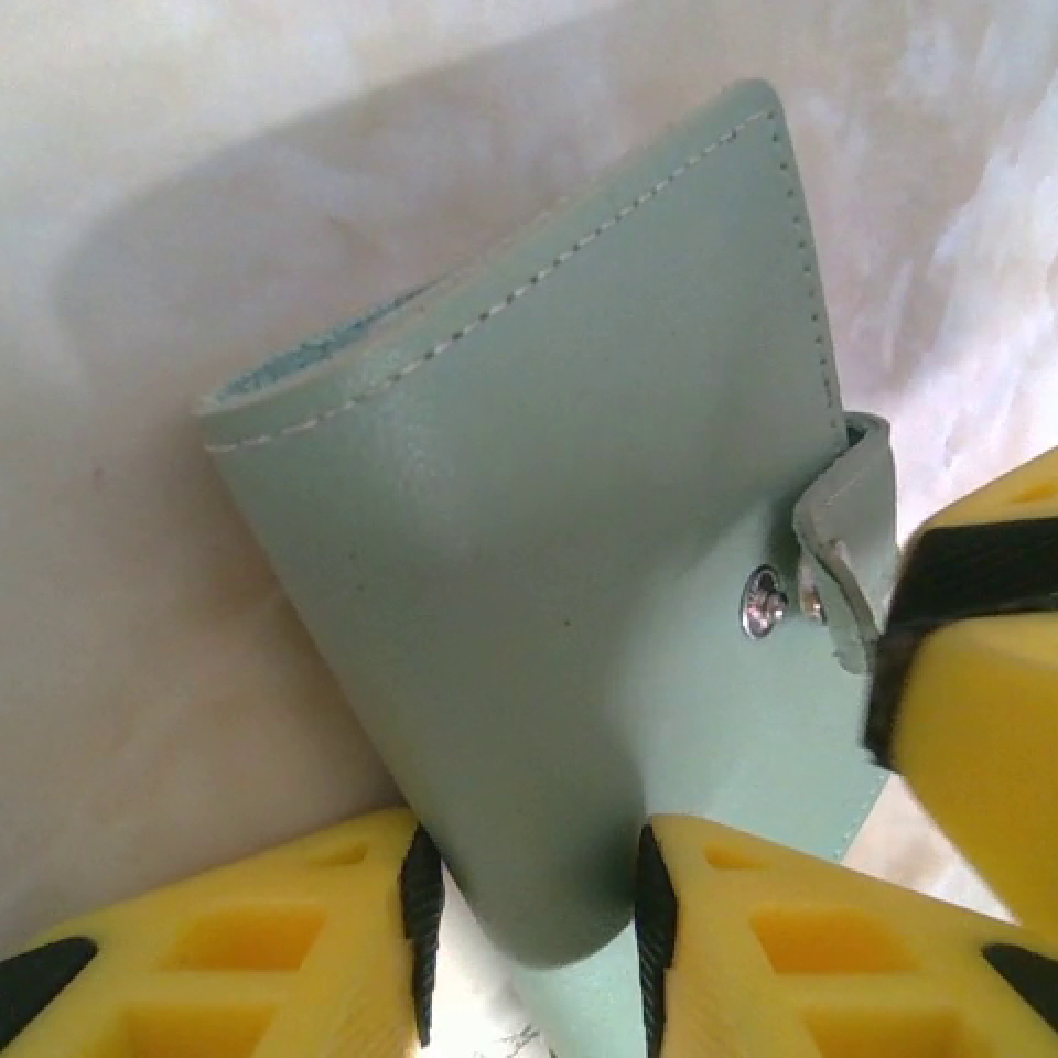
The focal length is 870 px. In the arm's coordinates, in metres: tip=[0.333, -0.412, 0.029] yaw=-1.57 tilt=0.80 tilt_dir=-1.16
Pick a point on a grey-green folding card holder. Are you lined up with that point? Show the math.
Grey-green folding card holder: at (530, 490)
Where the gripper would land, going straight down: (539, 853)
Gap right in the picture ≈ -0.009 m
Gap up in the picture ≈ 0.041 m
Picture right, in the arm's axes = (cos(yaw), sin(yaw)) = (cos(-1.57), sin(-1.57)) = (0.001, -1.000)
Picture up, in the arm's axes = (-sin(yaw), cos(yaw)) = (1.000, 0.001)
Move = gap right × picture right + gap up × picture up = -0.009 × (0.001, -1.000) + 0.041 × (1.000, 0.001) = (0.041, 0.009) m
New position = tip + move = (0.333, -0.412) + (0.041, 0.009) = (0.374, -0.403) m
Length of the move = √(0.041² + 0.009²) = 0.042 m
Lined up (within 0.02 m)? 0.042 ≥ 0.02, so no
